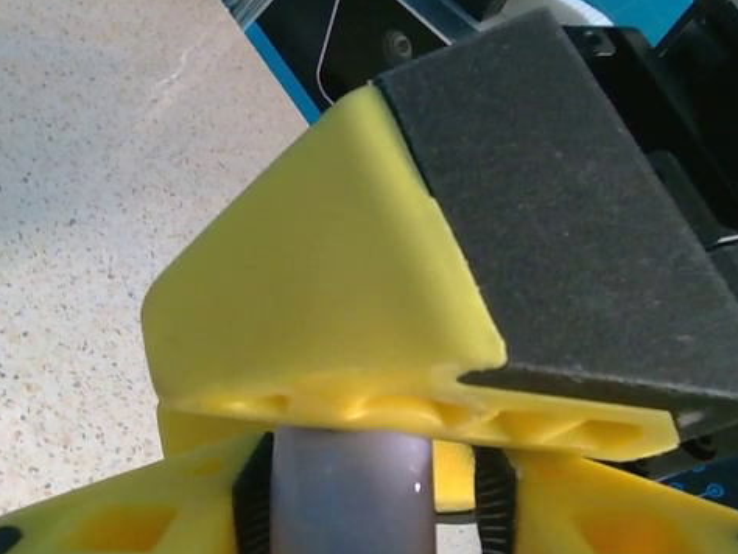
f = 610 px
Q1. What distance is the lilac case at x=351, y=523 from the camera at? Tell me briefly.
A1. 71mm from the camera.

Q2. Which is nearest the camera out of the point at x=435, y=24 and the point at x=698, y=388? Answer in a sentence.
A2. The point at x=698, y=388 is the nearer one.

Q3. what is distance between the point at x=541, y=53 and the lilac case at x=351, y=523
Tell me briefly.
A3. roughly 62mm

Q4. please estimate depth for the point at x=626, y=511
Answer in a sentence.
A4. I'd estimate 71mm.

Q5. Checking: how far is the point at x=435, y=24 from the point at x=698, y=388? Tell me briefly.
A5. Roughly 103mm.

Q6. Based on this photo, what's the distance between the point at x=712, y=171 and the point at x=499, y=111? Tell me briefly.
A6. About 39mm, straight-line.

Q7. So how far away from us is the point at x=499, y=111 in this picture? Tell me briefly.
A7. Estimated at 69mm.

